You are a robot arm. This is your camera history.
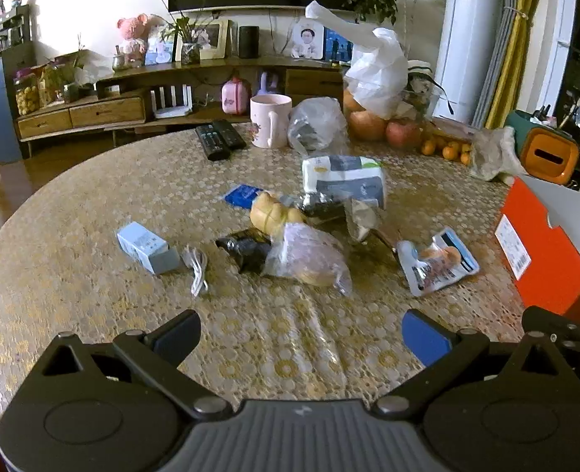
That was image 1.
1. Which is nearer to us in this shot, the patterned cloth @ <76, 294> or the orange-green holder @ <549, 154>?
The patterned cloth
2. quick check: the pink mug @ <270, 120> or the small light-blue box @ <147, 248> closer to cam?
The small light-blue box
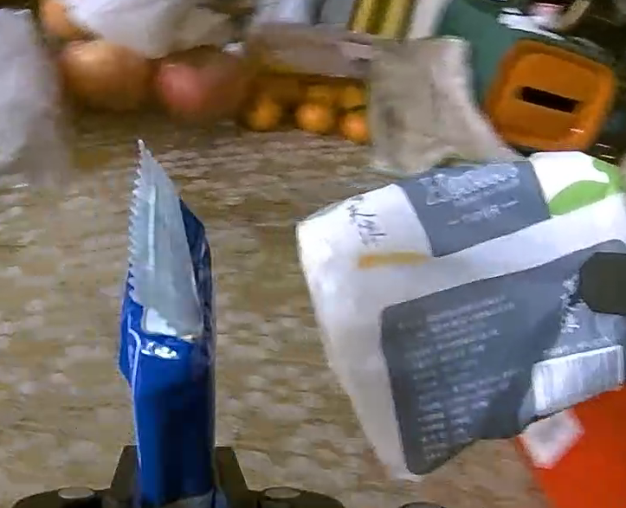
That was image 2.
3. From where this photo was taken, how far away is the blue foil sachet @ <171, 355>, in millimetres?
98 millimetres
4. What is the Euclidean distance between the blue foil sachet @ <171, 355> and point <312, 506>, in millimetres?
32 millimetres
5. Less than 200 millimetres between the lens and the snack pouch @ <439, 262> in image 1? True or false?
False
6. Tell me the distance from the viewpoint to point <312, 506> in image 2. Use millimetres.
94 millimetres
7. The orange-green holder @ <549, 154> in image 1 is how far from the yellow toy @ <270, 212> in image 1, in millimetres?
691 millimetres
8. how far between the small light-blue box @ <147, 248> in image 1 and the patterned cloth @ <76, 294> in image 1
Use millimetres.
110 millimetres
